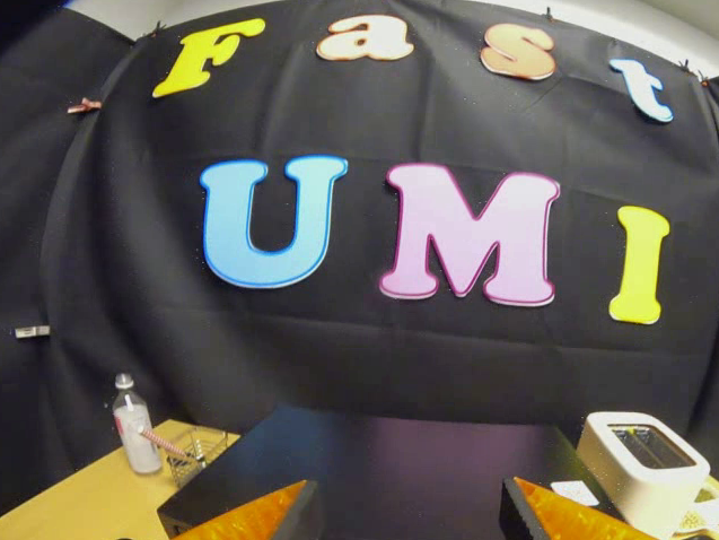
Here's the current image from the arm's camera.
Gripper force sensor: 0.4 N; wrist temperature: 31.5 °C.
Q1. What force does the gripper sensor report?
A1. The gripper force sensor reports 0.4 N.

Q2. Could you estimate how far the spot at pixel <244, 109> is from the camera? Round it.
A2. I'd say 79 centimetres.

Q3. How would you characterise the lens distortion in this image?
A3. The image shows a strong wide-angle, fisheye-like curvature.

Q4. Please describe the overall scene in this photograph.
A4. A black cloth hangs behind a work area and bears large colourful letters reading "Fast UMI". Below it are a dark, flat-topped surface, a clear bottle and a wire basket on a light wooden surface to the left, and a white box-like object with a dark opening on top to the right. Two orange gripper fingers extend into view from the bottom edge.

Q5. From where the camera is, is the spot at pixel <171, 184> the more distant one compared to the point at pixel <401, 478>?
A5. Yes.

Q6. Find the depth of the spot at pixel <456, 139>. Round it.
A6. Looks like 74 centimetres.

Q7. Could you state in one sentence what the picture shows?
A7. The picture shows a gripper's view of a dark surface with a few objects on either side, in front of a black curtain decorated with colourful letters.

